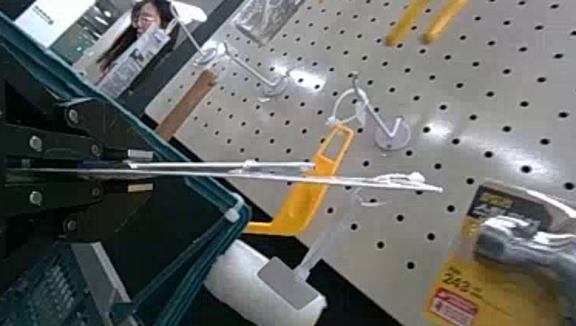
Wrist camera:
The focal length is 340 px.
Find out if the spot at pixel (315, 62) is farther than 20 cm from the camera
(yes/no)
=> Yes
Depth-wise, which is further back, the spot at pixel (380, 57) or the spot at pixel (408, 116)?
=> spot at pixel (380, 57)
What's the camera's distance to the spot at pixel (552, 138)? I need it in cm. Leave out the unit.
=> 27.2
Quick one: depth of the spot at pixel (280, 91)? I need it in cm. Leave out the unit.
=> 43.8
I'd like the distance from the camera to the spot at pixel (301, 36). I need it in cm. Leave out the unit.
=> 47.9
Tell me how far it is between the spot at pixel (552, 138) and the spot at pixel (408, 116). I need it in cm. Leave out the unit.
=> 11.8
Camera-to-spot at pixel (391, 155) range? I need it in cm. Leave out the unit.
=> 32.6
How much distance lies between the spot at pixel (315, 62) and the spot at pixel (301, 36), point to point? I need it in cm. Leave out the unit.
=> 6.4
